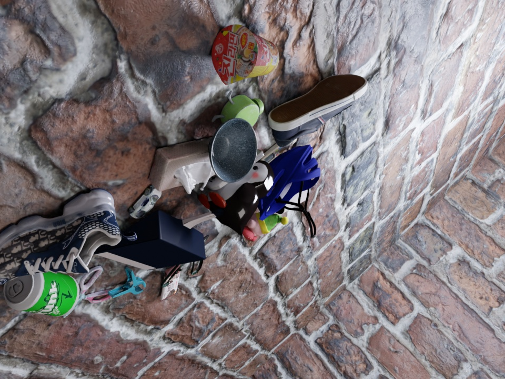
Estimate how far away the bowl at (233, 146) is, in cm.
102.3
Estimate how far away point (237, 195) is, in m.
1.134
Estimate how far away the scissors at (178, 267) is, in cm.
136.3
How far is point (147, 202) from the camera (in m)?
1.043
